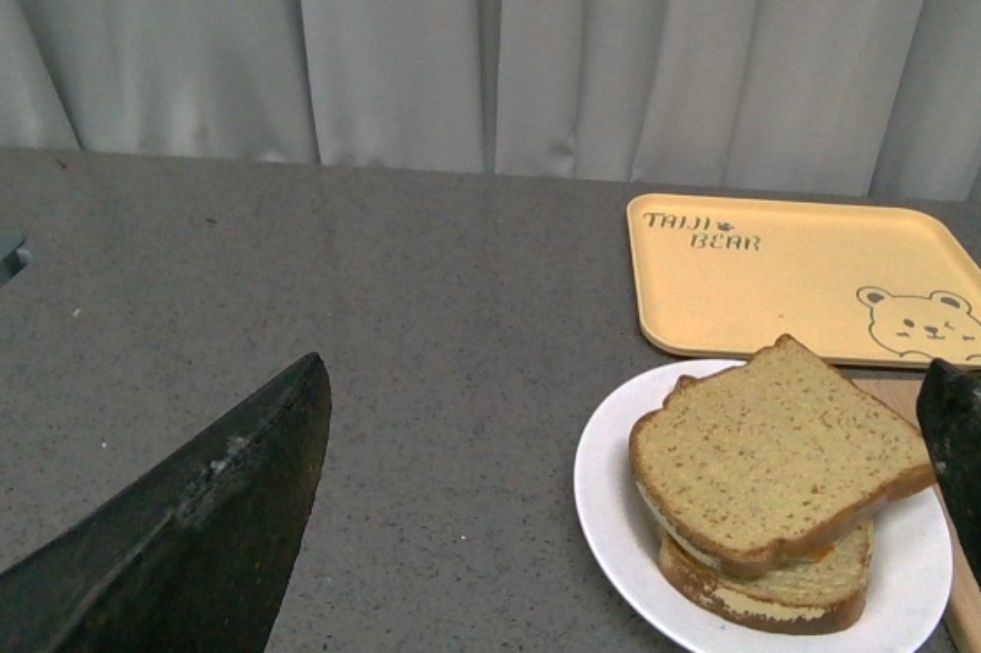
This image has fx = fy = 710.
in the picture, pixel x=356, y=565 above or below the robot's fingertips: Below.
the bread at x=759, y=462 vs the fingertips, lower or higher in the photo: Lower.
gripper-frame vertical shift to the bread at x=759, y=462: 21 centimeters down.
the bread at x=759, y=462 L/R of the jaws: Right.
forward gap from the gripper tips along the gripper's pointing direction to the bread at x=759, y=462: 18 centimeters.
